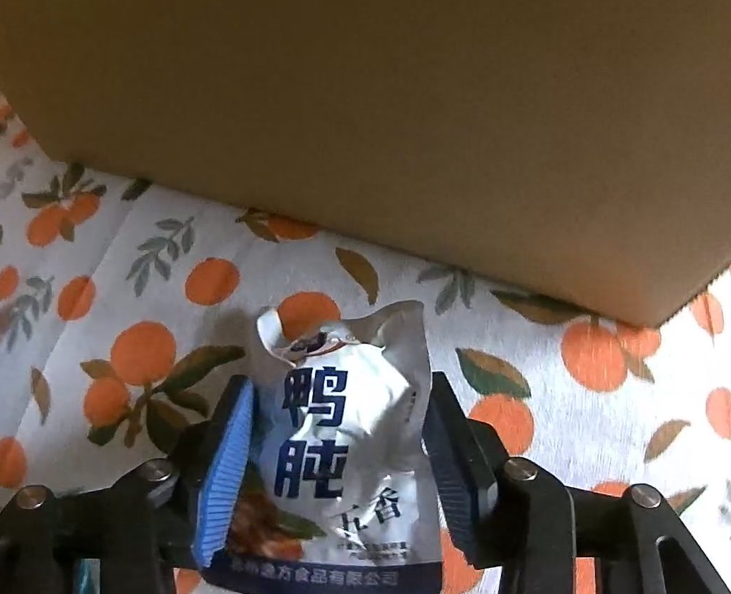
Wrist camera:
the silver-and-blue snack pouch at column 348, row 376 distance from the open cardboard box at column 405, row 93 ... 6.8 centimeters.
pixel column 5, row 85 or the open cardboard box at column 405, row 93 in front ... The open cardboard box at column 405, row 93.
farther of pixel column 381, row 30 and the silver-and-blue snack pouch at column 348, row 376 ... The silver-and-blue snack pouch at column 348, row 376.
pixel column 458, row 388 z-depth ... 12.8 centimeters.
